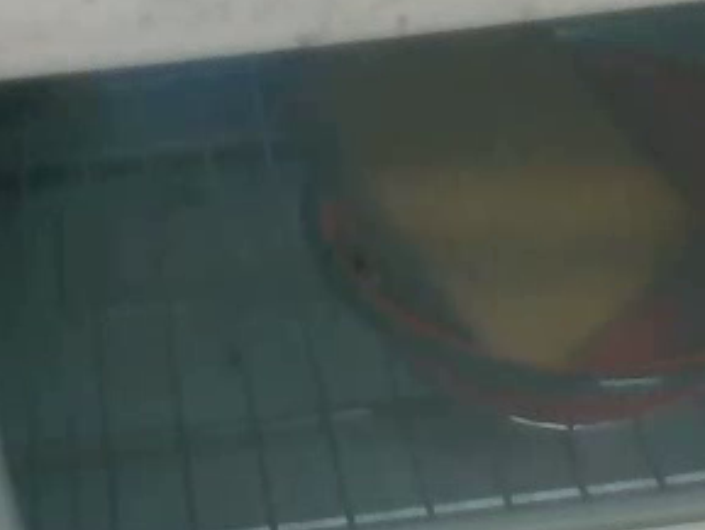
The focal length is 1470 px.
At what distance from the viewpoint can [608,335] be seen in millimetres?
412

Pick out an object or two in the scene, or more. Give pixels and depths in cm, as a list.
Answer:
- red bowl (664, 323): 41.4 cm

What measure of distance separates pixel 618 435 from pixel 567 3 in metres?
0.216

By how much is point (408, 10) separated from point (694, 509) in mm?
229

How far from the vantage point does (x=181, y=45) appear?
0.203 meters

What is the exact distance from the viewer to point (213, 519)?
0.385 m

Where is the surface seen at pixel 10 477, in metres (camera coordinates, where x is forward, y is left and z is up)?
(0.344, 0.081, -0.050)

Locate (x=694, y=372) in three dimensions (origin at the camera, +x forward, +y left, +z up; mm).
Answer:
(406, -92, -29)

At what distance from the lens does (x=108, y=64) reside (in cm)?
20.3

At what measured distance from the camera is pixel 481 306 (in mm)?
415

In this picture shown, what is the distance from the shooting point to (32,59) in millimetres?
200

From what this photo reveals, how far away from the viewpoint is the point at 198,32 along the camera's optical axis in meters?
0.202

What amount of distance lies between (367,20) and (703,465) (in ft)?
0.763

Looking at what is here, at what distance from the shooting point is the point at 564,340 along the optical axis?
411 millimetres
